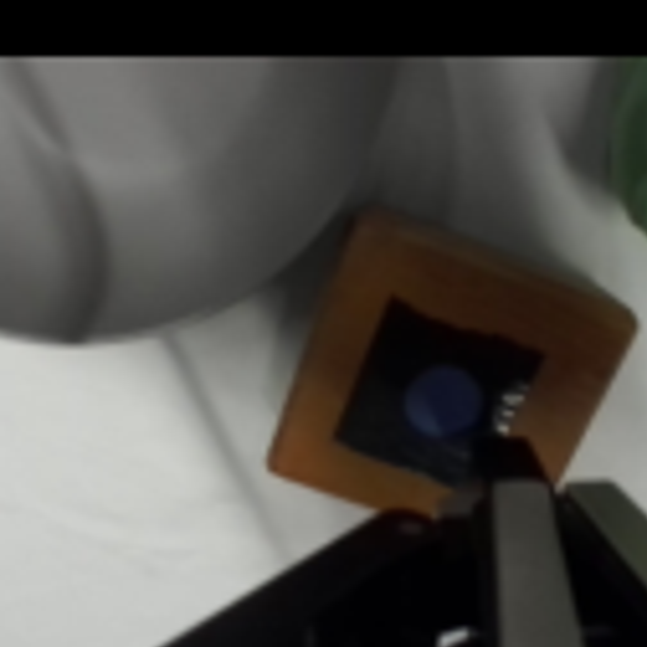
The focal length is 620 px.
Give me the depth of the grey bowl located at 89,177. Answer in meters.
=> 0.217 m
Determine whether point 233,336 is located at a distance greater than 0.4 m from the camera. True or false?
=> False
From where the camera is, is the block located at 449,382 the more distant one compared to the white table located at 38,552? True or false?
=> False
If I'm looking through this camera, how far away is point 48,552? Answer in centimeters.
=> 26.1 cm
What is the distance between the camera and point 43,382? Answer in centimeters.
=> 24.2 cm
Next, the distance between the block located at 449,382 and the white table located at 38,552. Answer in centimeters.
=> 19.0 cm
